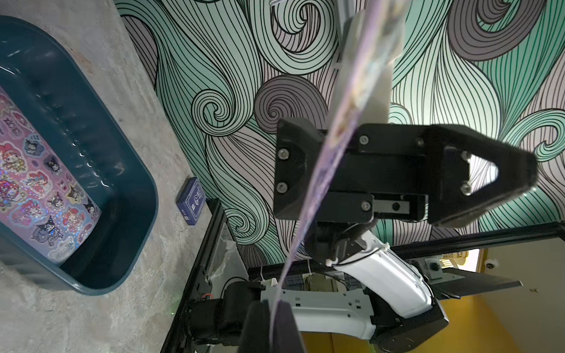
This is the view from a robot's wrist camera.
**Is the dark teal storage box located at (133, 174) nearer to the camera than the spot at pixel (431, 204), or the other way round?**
That would be the spot at pixel (431, 204).

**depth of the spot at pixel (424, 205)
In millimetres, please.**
Depth: 202mm.

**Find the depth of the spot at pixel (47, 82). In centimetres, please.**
26.2cm or so.

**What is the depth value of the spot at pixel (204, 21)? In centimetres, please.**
About 50.6cm from the camera.

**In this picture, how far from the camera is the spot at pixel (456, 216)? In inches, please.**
Its depth is about 6.4in.

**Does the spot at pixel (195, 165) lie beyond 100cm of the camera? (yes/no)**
no

